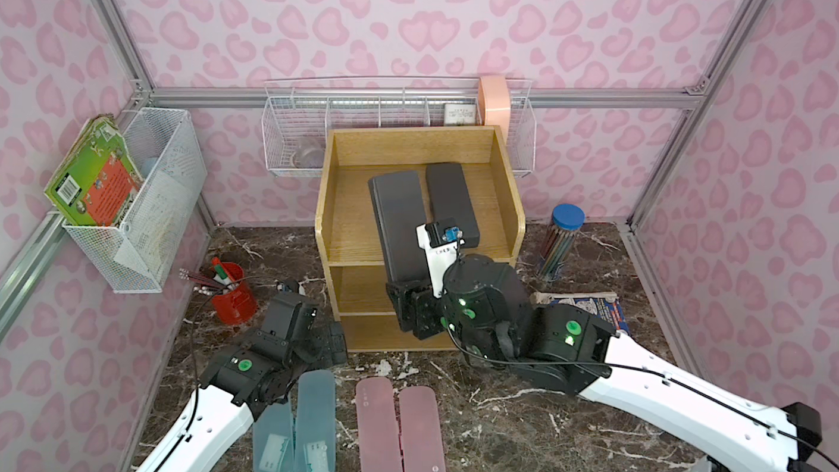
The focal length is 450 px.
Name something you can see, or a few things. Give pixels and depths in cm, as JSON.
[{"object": "blue pencil case", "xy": [316, 390], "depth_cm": 91.4}, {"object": "blue-lid pencil tube", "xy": [568, 219], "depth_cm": 96.4}]
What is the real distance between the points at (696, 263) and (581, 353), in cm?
81.3
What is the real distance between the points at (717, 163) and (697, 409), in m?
0.777
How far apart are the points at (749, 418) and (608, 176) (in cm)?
86.8
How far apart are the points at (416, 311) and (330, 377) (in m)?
0.467
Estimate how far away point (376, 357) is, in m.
0.979
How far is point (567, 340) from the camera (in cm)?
43.5
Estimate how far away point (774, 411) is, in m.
0.421
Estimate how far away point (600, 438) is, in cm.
85.8
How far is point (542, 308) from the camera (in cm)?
48.5
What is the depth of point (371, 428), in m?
0.869
